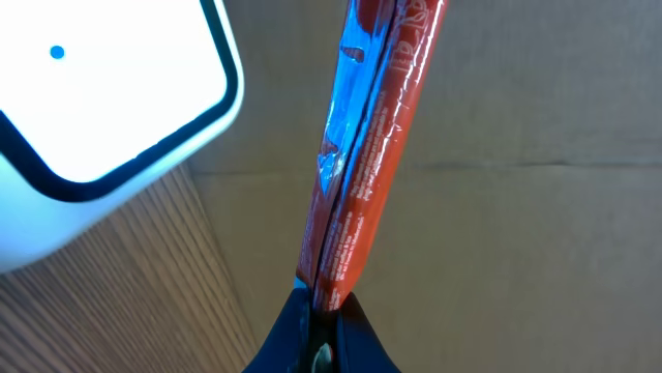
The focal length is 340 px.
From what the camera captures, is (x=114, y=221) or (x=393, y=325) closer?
(x=114, y=221)

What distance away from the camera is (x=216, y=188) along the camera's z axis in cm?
27.8

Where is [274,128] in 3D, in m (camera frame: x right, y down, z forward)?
(-0.038, -0.040, 0.240)

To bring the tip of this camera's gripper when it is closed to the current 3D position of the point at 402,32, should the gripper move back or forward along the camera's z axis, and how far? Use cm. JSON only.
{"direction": "back", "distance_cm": 2.6}

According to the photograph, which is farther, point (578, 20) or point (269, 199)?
point (269, 199)

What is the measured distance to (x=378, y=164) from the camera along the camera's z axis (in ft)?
0.244

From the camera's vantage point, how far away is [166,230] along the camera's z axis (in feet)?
0.730

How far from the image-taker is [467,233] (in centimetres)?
24.5

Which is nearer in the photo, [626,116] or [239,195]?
[626,116]

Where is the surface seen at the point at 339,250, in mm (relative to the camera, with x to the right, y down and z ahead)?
(3, 15, 79)

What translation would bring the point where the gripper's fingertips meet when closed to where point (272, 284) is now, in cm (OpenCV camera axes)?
(-5.3, 6.0, 22.5)

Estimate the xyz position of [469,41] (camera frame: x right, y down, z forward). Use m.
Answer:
(0.078, -0.079, 0.184)

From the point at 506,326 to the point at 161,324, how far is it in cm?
26.8

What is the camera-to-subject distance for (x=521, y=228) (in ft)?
0.761

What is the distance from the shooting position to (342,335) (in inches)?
2.65

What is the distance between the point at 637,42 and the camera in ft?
0.544

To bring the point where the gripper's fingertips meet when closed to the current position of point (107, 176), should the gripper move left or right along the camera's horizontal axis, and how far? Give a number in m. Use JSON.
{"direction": "left", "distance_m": 0.071}

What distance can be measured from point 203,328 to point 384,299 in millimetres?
153

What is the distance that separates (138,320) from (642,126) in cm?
31.0

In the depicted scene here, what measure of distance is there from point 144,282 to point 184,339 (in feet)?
0.201

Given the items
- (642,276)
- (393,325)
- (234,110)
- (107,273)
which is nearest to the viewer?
(234,110)

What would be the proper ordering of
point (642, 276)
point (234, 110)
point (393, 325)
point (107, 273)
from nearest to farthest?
point (234, 110) → point (107, 273) → point (642, 276) → point (393, 325)

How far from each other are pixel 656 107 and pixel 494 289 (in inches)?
6.20

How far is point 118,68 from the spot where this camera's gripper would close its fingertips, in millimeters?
98

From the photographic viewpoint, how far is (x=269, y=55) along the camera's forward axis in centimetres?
21.4

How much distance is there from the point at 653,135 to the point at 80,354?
12.78 inches

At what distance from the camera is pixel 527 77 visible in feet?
0.607
